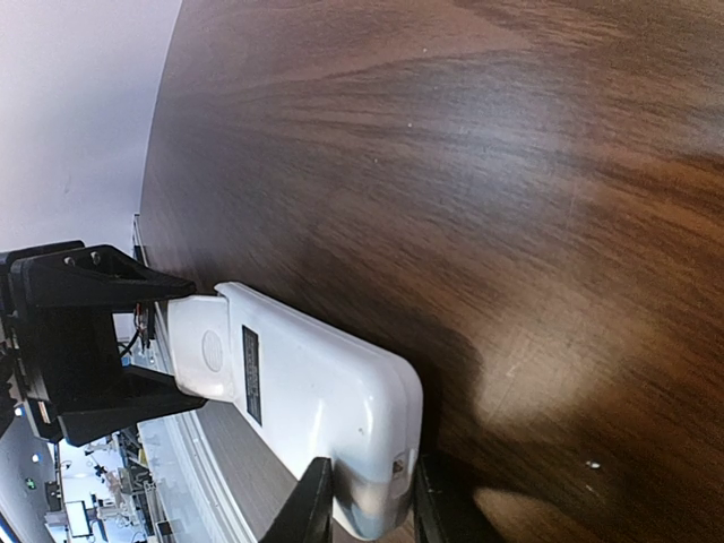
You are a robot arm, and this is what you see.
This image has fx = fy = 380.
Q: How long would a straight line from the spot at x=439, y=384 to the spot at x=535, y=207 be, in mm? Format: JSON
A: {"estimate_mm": 48}
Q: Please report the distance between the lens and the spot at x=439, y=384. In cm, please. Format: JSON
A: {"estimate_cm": 9.2}
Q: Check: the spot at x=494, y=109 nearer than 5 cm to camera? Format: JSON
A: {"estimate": false}
